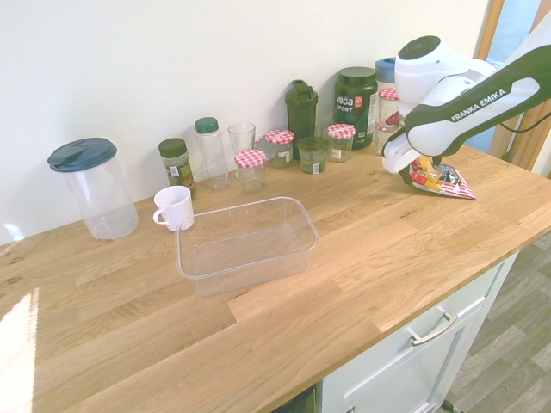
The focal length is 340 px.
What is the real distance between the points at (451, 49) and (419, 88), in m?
0.072
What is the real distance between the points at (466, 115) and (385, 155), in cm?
24.2
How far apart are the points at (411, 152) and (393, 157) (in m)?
0.049
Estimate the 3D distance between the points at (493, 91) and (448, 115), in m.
0.069
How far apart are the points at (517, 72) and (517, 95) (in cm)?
3.0
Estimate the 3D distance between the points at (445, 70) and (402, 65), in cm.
6.8
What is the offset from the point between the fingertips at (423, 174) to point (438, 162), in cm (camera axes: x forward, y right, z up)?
-1.4, 3.1, 2.8
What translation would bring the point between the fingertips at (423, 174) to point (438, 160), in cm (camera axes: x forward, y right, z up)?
-1.8, 2.9, 3.1
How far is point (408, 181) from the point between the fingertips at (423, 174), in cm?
5.6
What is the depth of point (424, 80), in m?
0.576
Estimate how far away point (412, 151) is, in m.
0.721
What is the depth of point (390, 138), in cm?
68.4
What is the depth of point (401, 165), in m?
0.732
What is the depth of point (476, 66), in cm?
53.4
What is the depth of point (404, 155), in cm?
71.4
